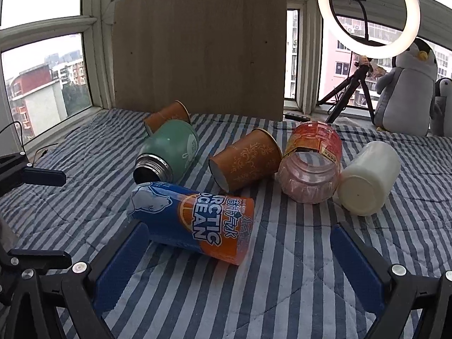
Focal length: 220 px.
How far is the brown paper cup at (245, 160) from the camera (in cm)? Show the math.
Actual size ≈ 6.1 cm
Edges: (234, 142), (257, 180)
Size in the image = sqrt((257 - 234)^2 + (180 - 142)^2) = 44 px
Distance = focal length * actual size / size in the image = 220 * 6.1 / 44 = 30.5 cm
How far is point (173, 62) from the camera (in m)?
0.557
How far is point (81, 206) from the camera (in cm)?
26.4
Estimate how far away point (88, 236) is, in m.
0.217
